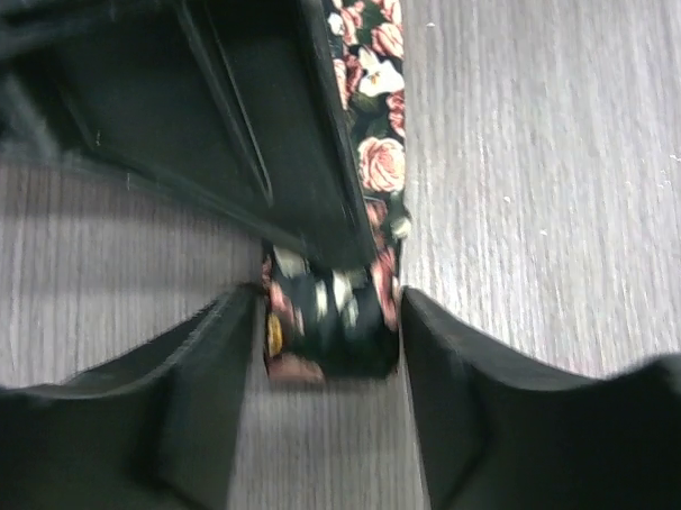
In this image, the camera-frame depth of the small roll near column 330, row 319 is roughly 12.3 cm.
